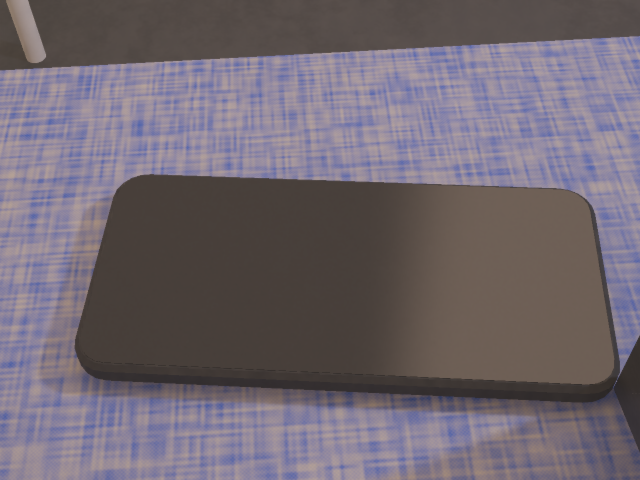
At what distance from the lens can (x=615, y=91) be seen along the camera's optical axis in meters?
0.325

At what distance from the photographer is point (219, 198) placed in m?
0.285

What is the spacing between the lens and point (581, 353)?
24.8cm

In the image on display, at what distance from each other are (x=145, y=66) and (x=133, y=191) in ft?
0.232

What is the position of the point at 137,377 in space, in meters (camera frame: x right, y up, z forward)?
(-0.051, -0.039, 0.250)

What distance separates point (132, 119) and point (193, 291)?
8.7cm

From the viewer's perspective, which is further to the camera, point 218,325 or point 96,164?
point 96,164

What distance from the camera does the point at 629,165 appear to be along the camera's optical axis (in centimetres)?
30.2

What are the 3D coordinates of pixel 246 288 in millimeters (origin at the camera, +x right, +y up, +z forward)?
(-22, -14, 263)

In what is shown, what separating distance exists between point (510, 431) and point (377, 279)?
58mm

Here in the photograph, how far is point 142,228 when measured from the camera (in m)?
0.278

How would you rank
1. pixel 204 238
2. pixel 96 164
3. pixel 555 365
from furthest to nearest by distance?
1. pixel 96 164
2. pixel 204 238
3. pixel 555 365

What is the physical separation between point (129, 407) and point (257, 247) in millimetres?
61

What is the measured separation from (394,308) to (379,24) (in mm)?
1134

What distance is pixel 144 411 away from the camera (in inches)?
9.77

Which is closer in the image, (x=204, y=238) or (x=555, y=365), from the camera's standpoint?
(x=555, y=365)

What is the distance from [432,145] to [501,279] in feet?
0.214

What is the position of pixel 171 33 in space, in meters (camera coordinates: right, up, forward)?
(-0.222, 0.309, 1.332)

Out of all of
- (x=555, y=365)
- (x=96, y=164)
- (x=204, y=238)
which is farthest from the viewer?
(x=96, y=164)

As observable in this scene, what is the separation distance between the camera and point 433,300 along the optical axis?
0.260 m

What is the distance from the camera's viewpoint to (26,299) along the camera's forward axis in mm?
272

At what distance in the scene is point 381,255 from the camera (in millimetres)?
270

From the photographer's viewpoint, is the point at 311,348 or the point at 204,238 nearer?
the point at 311,348
